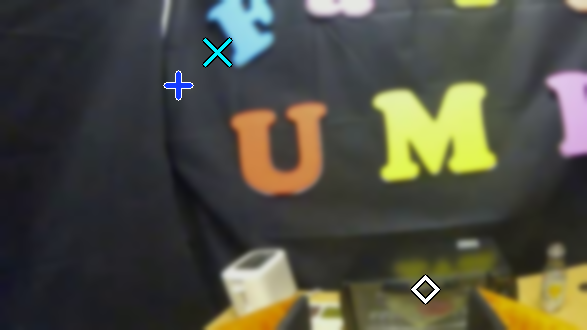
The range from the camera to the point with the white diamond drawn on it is 49 cm.
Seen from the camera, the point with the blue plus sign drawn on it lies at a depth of 100 cm.
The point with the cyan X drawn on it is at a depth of 103 cm.
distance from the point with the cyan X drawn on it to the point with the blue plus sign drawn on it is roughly 18 cm
